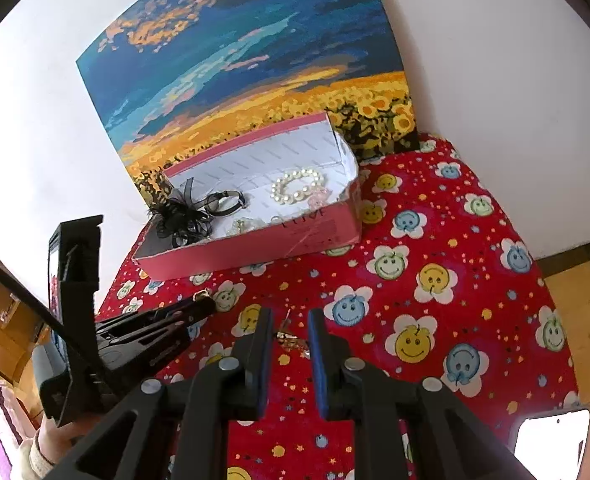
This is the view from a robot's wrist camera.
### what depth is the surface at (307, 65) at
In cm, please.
Approximately 27.7cm.

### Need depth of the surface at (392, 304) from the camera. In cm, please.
Approximately 18.5cm.

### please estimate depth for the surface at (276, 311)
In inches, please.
Approximately 8.6in.

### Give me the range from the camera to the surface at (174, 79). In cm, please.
Approximately 29.6cm.

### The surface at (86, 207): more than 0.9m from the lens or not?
No.

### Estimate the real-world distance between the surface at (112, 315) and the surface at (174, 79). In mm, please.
Approximately 358mm.

